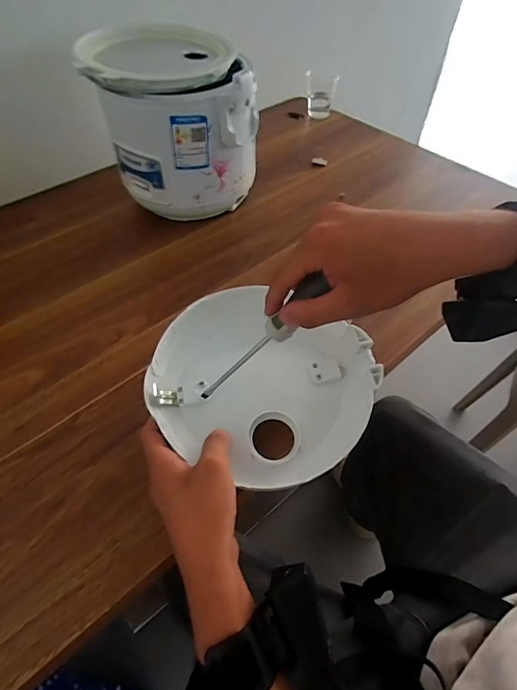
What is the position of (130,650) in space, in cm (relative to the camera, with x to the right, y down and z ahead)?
(-28.4, 67.7, 86.2)

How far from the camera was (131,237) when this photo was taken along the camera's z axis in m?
0.576

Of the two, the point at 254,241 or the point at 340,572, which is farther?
the point at 340,572

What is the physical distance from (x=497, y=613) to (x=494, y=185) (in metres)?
0.631

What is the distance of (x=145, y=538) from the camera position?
0.330m

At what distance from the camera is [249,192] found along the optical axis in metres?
0.650

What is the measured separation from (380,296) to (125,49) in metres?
0.553

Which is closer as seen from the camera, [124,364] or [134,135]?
[124,364]

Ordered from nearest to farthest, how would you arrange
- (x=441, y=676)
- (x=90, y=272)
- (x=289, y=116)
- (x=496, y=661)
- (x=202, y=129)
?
(x=496, y=661), (x=441, y=676), (x=202, y=129), (x=90, y=272), (x=289, y=116)

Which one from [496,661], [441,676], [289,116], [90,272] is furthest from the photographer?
[289,116]

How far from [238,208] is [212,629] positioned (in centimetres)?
55.0

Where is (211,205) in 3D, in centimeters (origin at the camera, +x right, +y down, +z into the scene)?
(-7.0, -20.6, 57.8)

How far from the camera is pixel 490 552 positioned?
45.7 cm

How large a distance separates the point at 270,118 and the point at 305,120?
0.253 ft

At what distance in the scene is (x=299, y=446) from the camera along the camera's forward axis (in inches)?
14.10

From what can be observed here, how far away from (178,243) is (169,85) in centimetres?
19.2

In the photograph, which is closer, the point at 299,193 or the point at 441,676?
the point at 441,676

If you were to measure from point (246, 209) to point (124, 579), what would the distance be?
1.708 feet

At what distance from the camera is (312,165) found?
720 mm

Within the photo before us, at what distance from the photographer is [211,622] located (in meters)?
0.251

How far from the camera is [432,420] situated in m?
0.613

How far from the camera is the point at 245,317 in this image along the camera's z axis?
16.36 inches

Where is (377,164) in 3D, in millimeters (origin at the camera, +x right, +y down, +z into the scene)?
(217, -328, 709)
